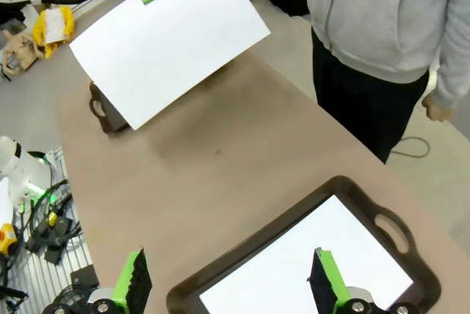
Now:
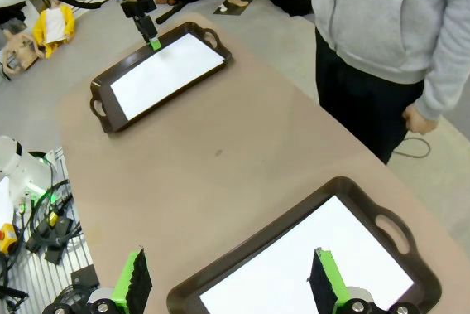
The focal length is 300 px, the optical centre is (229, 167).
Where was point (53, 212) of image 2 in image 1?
[52, 212]
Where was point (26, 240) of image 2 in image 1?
[26, 240]
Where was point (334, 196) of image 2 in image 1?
[333, 196]
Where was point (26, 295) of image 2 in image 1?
[26, 295]
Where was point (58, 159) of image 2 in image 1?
[57, 159]
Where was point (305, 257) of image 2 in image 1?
[305, 257]
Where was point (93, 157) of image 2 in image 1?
[93, 157]
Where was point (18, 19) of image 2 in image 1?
[18, 19]
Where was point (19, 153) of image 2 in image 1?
[18, 154]
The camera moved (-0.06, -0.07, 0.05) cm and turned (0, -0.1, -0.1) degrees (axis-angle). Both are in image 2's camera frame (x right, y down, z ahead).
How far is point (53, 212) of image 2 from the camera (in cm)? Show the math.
Same point in image 1: (52, 212)
Lens distortion: too large to triangulate
Estimated depth ≈ 82.1 cm
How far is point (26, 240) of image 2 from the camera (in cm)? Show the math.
Same point in image 1: (26, 240)
Lens distortion: too large to triangulate
Estimated depth ≈ 80.8 cm
